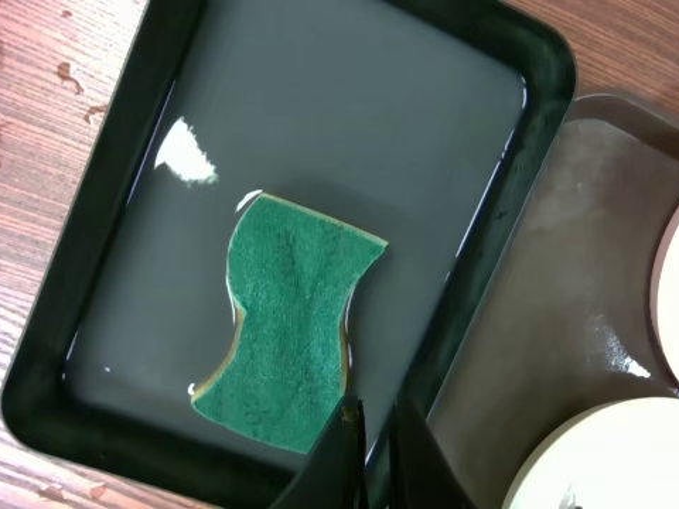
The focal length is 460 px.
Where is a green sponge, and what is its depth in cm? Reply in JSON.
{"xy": [302, 255], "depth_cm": 21.7}
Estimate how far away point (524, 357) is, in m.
0.269
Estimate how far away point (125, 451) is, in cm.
22.9
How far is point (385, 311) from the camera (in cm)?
25.3
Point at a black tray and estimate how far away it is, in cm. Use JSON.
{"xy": [82, 414], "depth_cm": 23.6}
